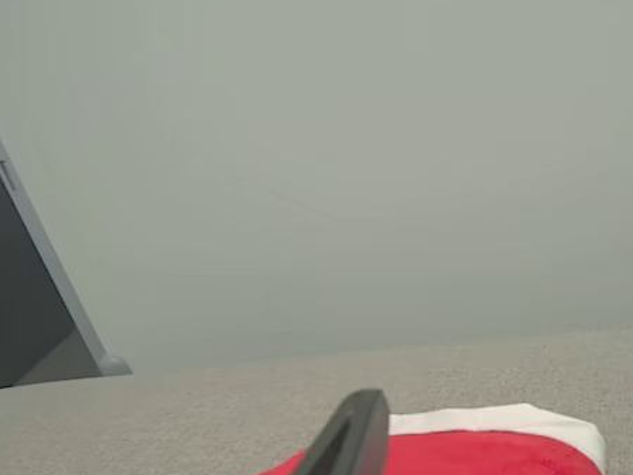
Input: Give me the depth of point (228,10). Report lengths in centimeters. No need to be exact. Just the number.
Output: 75
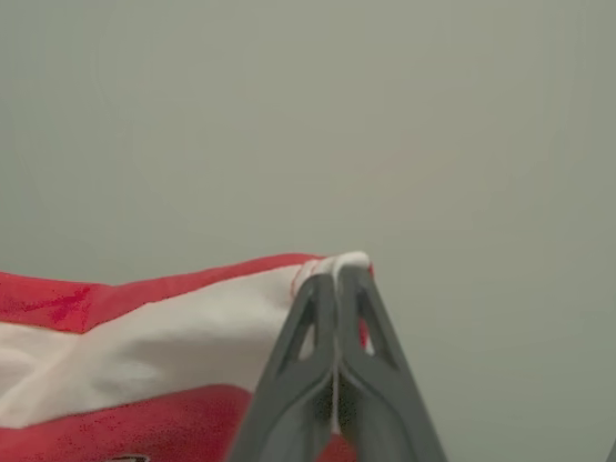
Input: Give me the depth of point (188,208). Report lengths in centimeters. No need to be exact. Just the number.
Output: 66
